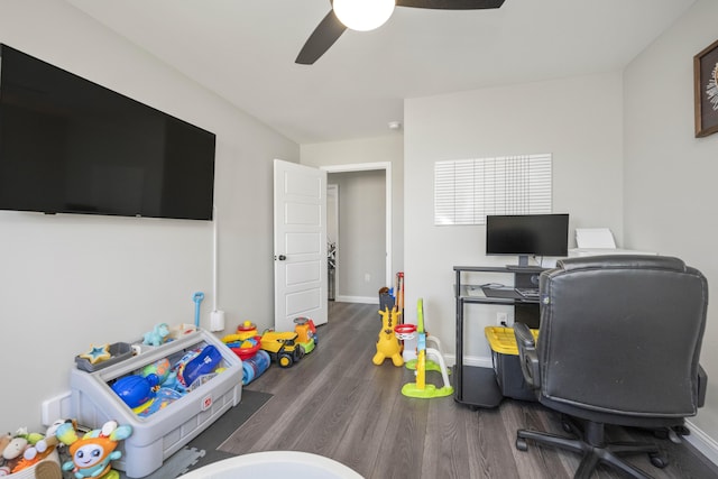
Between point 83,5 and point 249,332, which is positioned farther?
point 249,332

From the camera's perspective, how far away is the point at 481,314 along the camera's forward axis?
2.55 meters

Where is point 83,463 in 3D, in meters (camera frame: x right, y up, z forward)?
(-1.23, -1.00, 1.30)

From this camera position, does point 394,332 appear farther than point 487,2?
Yes

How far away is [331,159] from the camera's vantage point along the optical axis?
3971mm

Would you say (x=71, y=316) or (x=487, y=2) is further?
(x=71, y=316)

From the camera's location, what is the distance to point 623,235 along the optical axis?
2.25m

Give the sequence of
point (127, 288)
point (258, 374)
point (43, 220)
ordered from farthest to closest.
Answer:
point (258, 374)
point (127, 288)
point (43, 220)

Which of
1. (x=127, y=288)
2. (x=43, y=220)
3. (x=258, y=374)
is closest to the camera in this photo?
(x=43, y=220)

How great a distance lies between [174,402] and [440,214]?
2.32 metres

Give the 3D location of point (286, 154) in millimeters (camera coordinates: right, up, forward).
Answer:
(-934, 1101, 3768)

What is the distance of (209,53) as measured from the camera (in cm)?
205

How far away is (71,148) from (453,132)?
8.68 feet

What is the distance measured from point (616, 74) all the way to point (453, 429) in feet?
9.37

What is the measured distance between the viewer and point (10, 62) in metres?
1.32

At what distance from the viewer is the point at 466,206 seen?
8.46 feet

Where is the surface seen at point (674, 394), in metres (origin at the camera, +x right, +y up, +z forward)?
(1.23, -0.60, 1.13)

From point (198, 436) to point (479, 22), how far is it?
296cm

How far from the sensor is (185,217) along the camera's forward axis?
2260 mm

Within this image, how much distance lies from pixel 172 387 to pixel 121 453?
16.5 inches

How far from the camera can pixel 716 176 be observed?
1486 millimetres

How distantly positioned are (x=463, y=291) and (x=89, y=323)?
8.47 ft

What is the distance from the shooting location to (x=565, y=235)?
7.14ft
